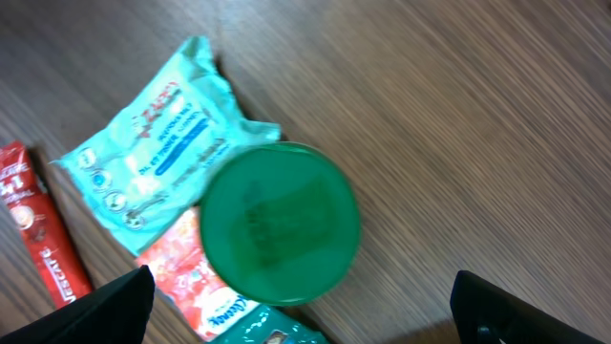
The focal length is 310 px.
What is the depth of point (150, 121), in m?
0.182
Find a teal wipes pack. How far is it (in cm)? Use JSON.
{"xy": [140, 167], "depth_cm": 18.5}
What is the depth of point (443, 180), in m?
0.198
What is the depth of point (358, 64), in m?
0.196
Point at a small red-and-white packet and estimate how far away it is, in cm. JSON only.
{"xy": [26, 199], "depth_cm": 20.7}
